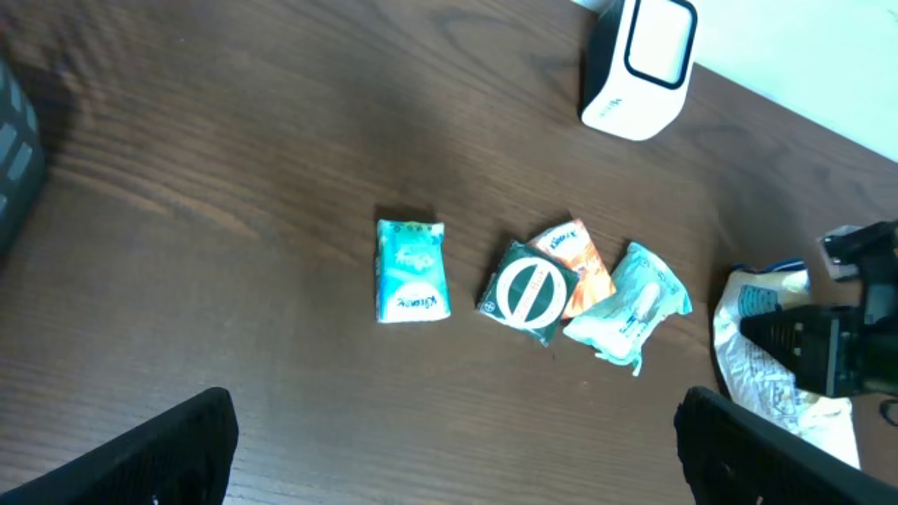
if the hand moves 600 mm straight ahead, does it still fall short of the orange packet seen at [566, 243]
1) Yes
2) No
2

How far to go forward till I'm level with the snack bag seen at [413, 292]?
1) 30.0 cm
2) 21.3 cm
2

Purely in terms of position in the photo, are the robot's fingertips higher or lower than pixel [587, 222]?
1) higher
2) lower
2

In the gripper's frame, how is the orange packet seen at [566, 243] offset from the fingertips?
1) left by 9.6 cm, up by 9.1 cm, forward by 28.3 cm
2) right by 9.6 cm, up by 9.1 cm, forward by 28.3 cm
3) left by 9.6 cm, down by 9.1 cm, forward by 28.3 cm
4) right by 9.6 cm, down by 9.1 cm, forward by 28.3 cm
4

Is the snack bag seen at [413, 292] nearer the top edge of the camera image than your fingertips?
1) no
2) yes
2

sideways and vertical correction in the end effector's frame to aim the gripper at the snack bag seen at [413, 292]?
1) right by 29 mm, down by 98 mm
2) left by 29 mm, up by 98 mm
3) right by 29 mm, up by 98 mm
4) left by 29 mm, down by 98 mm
4

